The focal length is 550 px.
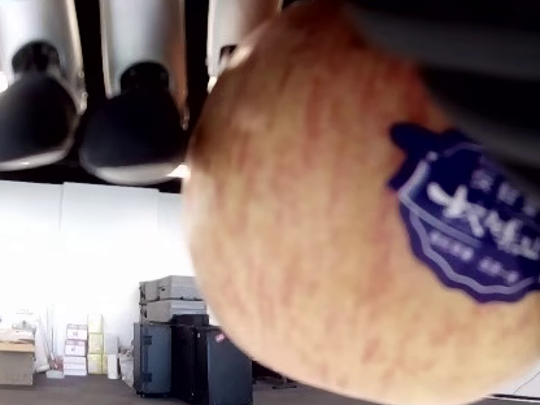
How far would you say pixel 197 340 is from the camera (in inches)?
176.90

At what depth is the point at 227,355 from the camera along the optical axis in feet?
14.429

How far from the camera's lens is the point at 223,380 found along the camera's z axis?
14.243 ft

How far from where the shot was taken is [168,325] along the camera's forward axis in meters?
5.031

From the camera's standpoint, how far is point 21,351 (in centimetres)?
509.8
